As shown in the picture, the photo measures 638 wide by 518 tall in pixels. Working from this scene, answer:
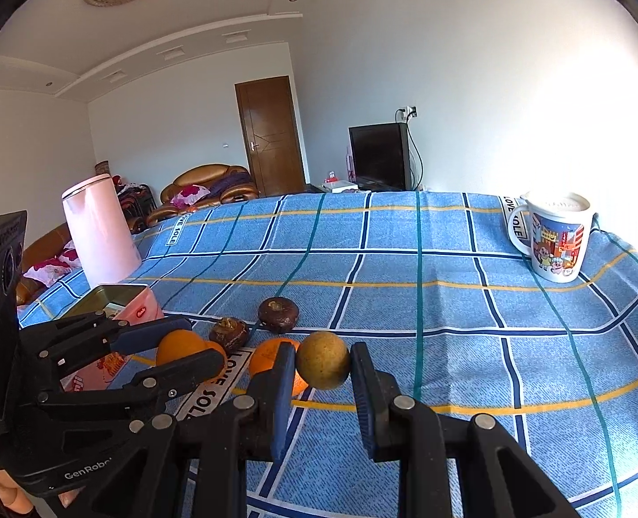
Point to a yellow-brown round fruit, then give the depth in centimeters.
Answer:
[322, 360], 10.7 centimeters

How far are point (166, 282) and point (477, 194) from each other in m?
0.516

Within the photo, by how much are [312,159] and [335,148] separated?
1194 mm

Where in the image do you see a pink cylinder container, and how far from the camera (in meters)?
[98, 236], 0.394 meters

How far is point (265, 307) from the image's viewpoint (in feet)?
0.822

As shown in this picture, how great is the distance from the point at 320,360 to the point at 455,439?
64mm

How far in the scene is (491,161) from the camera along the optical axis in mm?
1035

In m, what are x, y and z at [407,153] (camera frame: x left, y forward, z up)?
(-0.518, 1.458, 0.629)

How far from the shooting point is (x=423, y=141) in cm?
149.4

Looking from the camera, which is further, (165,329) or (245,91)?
(245,91)

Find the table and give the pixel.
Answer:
(494, 329)

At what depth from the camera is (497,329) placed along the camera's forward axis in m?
0.194

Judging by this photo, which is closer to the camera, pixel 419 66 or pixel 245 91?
pixel 419 66

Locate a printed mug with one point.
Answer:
[554,239]

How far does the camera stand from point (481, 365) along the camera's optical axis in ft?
0.559

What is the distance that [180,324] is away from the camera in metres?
0.162

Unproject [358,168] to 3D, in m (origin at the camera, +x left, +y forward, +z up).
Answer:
(-0.322, 2.121, 0.739)

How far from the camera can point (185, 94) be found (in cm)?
335.8

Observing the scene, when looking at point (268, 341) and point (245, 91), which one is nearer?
point (268, 341)

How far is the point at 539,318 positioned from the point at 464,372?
11.2 centimetres

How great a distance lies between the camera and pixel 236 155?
4.030 m
